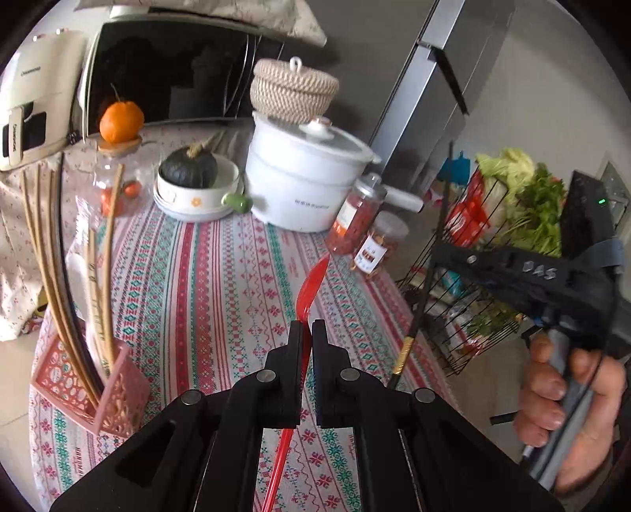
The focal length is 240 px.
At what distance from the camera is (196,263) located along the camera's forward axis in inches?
13.18

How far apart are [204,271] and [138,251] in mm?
117

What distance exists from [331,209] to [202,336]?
0.30m

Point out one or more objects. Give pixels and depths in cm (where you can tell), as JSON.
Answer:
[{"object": "red plastic spoon", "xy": [312, 288], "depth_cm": 14.2}, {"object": "pink perforated holder", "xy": [114, 390]}, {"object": "white pot", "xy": [304, 180], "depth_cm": 37.5}, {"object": "woven basket", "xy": [294, 90], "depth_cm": 34.1}, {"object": "dark squash", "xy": [193, 177], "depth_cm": 34.0}, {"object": "oven", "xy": [158, 70]}]

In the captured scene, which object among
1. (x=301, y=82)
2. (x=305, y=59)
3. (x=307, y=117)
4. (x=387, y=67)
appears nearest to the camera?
(x=301, y=82)

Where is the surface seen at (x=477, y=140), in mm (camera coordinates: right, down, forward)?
(1894, -1406, 1948)

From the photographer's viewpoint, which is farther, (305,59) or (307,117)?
(305,59)

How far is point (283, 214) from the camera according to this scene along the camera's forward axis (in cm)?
42.3

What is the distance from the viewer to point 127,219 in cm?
33.4

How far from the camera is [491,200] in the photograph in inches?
14.64

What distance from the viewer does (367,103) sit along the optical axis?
55.0 centimetres

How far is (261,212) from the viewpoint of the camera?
1.433 feet

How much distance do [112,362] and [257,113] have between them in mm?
455

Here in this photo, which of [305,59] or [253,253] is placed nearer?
[253,253]

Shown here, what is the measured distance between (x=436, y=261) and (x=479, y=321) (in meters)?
0.30

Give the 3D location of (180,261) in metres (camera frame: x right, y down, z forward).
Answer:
(-0.190, -0.007, 0.326)

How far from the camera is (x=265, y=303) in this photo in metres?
0.33

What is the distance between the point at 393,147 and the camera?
56.4cm
